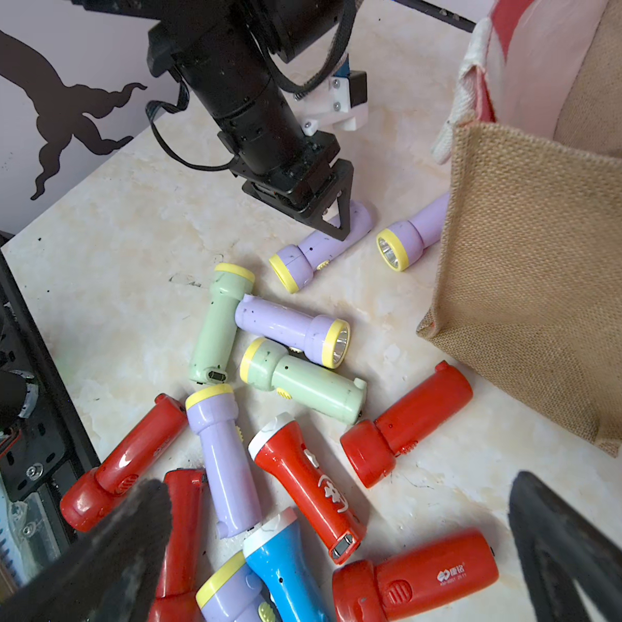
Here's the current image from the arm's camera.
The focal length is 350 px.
gripper move toward the bag at (608,297): right by 0.14m, up by 0.00m, forward by 0.11m
